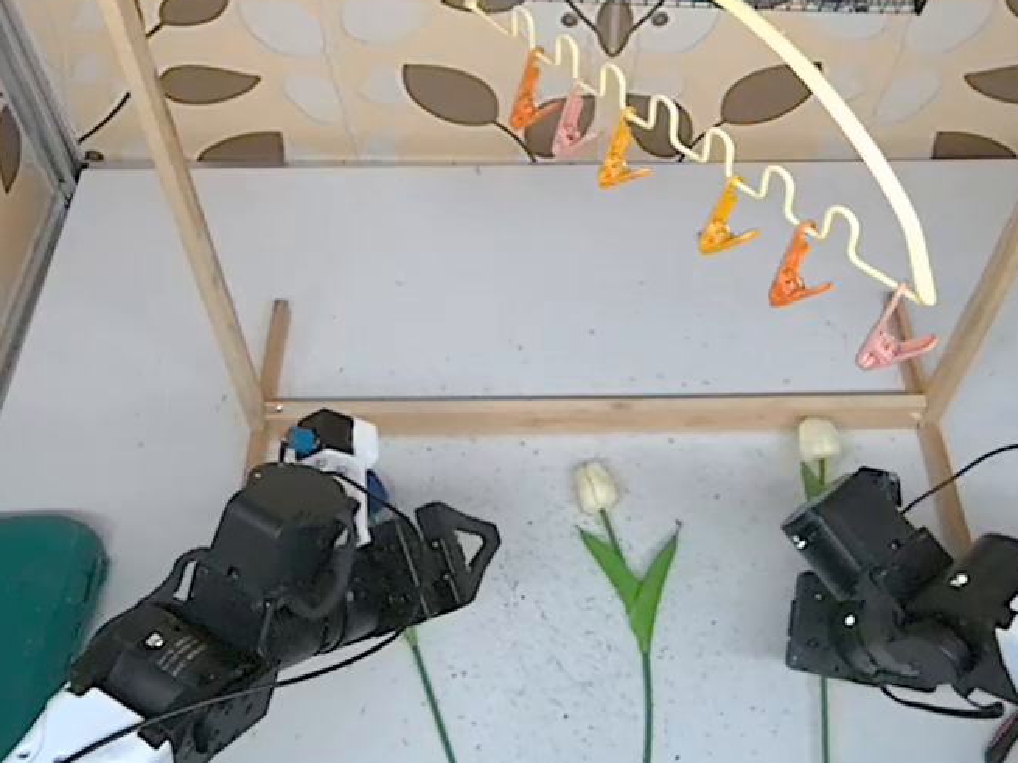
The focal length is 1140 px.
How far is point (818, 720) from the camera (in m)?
0.85
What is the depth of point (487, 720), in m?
0.86
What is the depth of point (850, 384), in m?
1.07
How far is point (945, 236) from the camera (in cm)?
83.4
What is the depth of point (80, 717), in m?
0.54
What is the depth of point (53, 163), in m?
1.23
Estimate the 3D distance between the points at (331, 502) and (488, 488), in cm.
37.8
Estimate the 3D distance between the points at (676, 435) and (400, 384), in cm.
25.9
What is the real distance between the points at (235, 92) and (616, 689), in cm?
70.5
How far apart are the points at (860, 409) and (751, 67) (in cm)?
37.8
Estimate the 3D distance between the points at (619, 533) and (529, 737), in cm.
18.0
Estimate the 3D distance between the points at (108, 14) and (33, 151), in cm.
63.9
